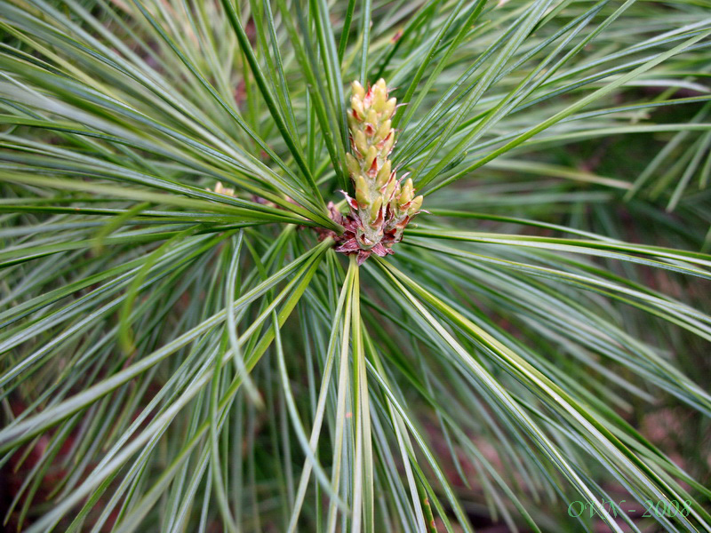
**Question:** What's the camera depth reading for the conifer sprig at pixel 375,178 in m? Leave out the unit.
**Answer:** 0.131

